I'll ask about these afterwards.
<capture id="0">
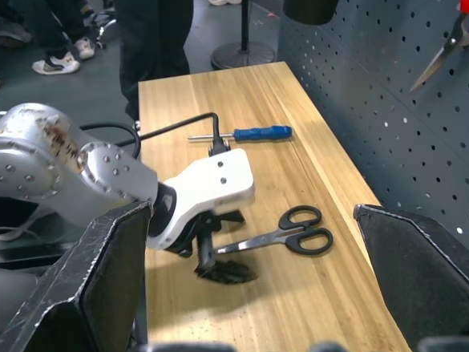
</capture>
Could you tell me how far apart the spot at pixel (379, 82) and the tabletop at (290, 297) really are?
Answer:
Approx. 28.5 cm.
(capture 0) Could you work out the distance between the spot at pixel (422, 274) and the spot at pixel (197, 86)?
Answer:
Approx. 55.6 cm.
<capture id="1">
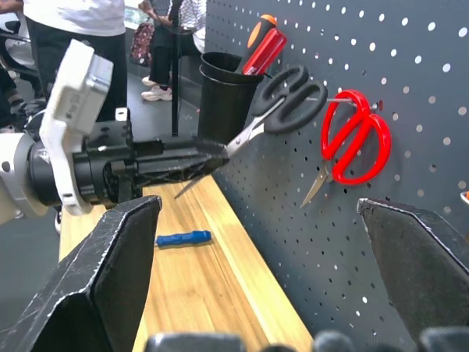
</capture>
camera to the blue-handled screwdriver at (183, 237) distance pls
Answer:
Approx. 48.5 cm.
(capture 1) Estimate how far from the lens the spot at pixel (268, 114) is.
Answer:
Approx. 24.2 cm.
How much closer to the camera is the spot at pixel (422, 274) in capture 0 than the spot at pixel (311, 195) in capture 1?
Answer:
30.3 cm.
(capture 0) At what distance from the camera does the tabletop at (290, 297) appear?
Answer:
Approx. 31.3 cm.
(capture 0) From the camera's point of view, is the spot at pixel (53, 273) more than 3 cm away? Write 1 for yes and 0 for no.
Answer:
1
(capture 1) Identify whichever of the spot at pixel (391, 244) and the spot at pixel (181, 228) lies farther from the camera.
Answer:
The spot at pixel (181, 228).
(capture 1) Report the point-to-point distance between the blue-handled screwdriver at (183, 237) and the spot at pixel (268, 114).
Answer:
Approx. 30.3 cm.
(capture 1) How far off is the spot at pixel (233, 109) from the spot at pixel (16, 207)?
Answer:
Approx. 25.5 cm.
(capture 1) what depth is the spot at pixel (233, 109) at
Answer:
Approx. 39.5 cm.
